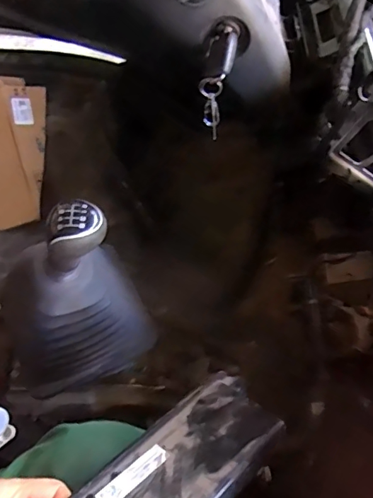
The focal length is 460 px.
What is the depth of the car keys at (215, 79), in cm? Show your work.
Endpoints: (230, 22), (206, 126)
Actual span ≈ 13.6 cm
Span in the image = √((230 − 206)² + (126 − 22)²) = 107 px
Distance from the camera = focal length × actual span ÷ span in the image = 460 × 13.6 ÷ 107 = 58.5 cm
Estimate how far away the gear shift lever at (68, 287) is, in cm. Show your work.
Endpoints: (56, 205), (118, 372)
Actual span ≈ 18.5 cm
Span in the image = √((118 − 56)² + (372 − 205)²) = 178 px
Distance from the camera = focal length × actual span ÷ span in the image = 460 × 18.5 ÷ 178 = 47.8 cm
